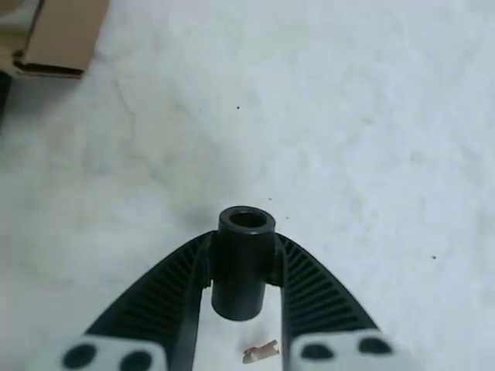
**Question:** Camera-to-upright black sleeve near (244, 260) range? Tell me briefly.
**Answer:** 0.112 meters or so.

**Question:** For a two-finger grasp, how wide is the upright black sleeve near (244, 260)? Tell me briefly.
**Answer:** 0.022 meters, roughly.

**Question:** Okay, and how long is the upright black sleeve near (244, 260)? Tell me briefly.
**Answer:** 0.040 meters end to end.

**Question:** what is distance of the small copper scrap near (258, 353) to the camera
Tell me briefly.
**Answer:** About 0.160 meters from the camera.

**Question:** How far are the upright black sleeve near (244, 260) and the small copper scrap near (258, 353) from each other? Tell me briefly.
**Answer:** Just about 0.072 meters.

